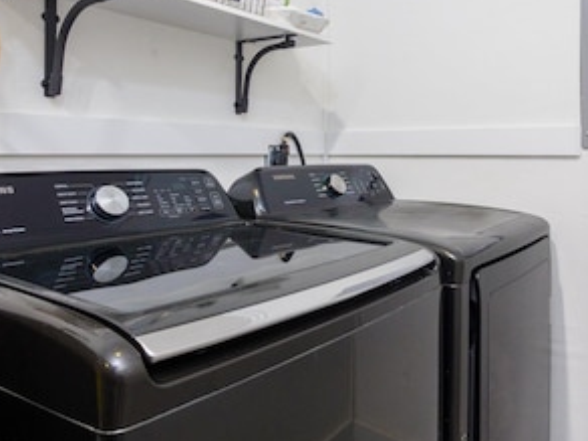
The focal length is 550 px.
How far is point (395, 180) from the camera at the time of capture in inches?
76.8

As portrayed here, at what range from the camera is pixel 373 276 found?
0.82 m

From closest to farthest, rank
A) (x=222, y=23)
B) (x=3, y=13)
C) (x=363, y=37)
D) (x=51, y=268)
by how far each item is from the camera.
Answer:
1. (x=51, y=268)
2. (x=3, y=13)
3. (x=222, y=23)
4. (x=363, y=37)

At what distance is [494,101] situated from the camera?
1.68 meters

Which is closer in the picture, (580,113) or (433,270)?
(433,270)

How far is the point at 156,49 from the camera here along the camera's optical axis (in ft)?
5.14

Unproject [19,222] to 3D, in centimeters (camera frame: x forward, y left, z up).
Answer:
(106, 46, 1)

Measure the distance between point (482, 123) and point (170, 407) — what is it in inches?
56.7

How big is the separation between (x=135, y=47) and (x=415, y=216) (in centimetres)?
88

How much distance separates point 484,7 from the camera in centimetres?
167

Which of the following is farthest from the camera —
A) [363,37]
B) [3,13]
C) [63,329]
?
[363,37]

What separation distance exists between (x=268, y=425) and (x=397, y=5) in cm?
163

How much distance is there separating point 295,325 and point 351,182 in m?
1.07

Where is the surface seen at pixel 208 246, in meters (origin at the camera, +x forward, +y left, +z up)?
(1.07, 0.15, -0.04)

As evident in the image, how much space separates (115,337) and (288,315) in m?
0.19

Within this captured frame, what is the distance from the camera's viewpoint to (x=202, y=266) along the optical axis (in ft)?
2.91

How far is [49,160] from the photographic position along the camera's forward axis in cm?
137

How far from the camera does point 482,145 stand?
170 cm

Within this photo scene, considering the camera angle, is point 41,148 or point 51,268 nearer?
point 51,268

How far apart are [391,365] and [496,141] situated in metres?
1.06

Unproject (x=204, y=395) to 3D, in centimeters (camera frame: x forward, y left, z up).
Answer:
(61, 9, -18)

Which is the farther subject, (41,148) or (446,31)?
(446,31)

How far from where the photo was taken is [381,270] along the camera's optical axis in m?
0.85
